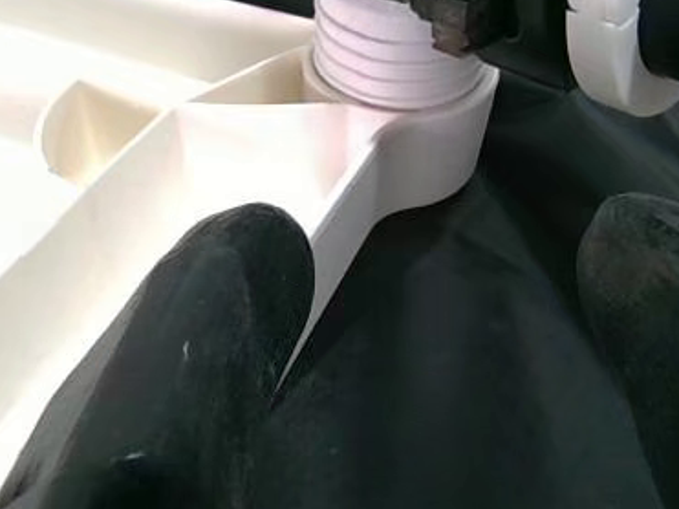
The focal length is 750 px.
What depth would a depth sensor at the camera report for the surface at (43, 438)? 0.064 m
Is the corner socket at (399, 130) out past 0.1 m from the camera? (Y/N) Y
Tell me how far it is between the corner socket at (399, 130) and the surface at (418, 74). 0.018 m
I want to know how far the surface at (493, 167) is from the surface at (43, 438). 0.212 m
